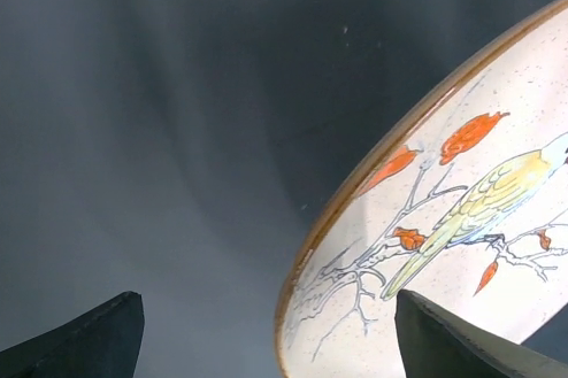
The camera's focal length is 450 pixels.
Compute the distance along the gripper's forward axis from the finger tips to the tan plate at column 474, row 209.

0.048 m.

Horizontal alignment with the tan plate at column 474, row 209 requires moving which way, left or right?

Right.

